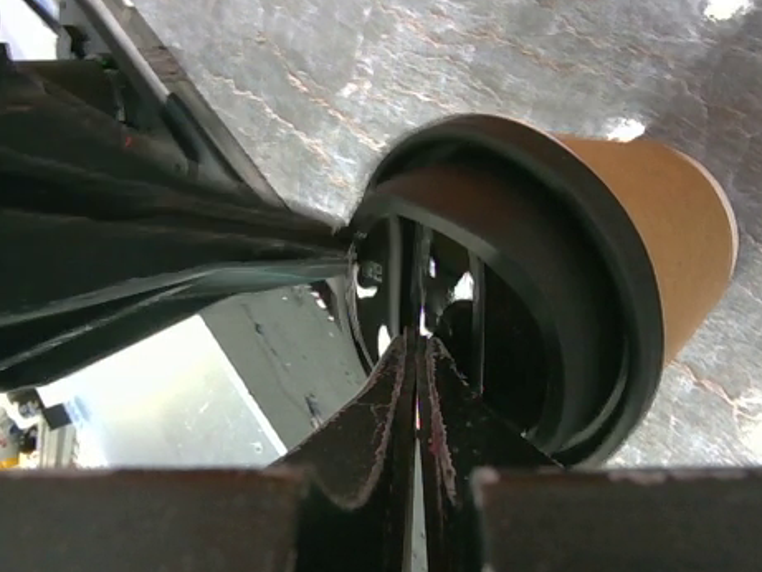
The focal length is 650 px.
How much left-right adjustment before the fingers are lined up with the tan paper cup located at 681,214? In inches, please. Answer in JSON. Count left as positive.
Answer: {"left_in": -2.6}
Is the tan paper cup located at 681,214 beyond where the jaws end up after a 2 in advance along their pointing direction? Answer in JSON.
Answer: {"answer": false}
